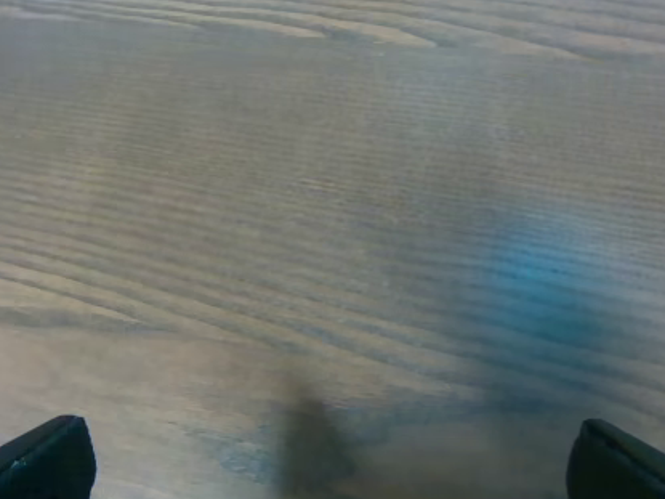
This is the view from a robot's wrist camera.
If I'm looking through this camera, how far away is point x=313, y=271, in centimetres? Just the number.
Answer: 21.6
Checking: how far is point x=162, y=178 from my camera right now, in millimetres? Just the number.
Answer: 250
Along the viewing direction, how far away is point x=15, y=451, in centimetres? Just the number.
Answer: 7.5
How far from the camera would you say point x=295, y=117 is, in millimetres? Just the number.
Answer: 263
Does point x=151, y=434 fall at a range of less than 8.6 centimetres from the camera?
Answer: No
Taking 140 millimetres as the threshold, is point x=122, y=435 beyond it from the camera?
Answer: Yes
